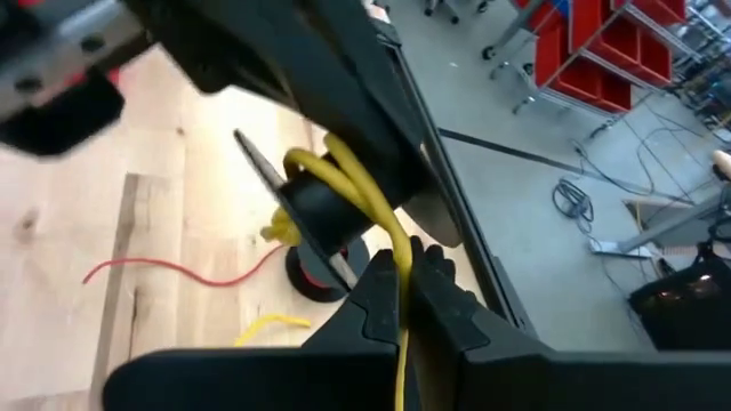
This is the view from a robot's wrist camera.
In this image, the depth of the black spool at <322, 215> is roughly 0.102 m.
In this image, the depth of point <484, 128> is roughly 2.446 m.
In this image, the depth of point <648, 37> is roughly 2.694 m.
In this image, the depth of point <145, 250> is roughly 0.277 m.
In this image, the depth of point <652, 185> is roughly 3.364 m.
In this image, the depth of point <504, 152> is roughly 2.456 m.
